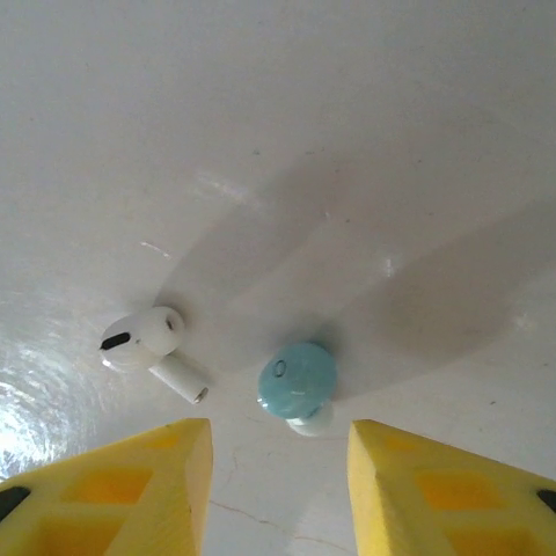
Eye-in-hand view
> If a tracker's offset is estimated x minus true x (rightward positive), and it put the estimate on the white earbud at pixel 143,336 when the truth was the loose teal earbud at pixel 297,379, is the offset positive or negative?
Negative
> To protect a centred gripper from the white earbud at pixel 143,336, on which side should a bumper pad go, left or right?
Left
